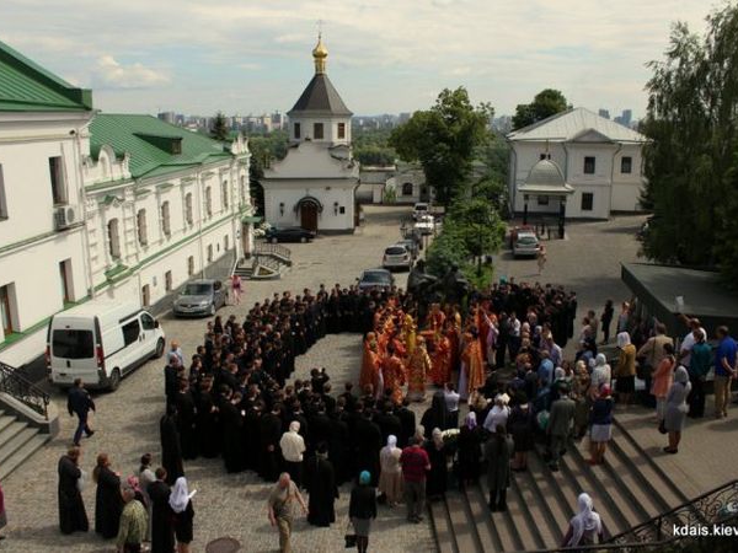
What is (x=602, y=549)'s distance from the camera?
8.49 metres

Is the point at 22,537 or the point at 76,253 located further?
the point at 76,253

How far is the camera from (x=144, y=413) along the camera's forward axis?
16274 mm

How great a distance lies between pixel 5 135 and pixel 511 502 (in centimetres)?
1469

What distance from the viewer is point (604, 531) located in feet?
32.5

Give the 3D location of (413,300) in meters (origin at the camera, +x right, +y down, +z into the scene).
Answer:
(1.47, 0.78, 22.40)

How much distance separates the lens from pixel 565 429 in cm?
1175

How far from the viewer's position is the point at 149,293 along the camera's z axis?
88.4ft

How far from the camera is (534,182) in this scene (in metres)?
42.9

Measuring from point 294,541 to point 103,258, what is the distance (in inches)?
573

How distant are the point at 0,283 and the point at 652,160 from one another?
2527 cm

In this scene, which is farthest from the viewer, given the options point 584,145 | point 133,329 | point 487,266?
point 584,145

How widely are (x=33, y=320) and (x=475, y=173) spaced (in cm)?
5888

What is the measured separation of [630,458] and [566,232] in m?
36.2

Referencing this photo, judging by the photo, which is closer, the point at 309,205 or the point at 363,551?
the point at 363,551

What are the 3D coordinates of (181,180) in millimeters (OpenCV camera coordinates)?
(-8384, -4317, 30487)

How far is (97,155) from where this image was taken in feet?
71.9

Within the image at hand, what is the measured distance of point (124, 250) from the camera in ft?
79.7

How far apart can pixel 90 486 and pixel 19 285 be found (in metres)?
7.33

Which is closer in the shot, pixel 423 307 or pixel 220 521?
pixel 220 521

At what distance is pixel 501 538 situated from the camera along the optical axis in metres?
10.7

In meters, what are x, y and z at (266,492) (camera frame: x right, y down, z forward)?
(-1.89, 3.98, 12.59)

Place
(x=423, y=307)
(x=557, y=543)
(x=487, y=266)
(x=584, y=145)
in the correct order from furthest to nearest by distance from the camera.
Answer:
(x=584, y=145) → (x=487, y=266) → (x=423, y=307) → (x=557, y=543)
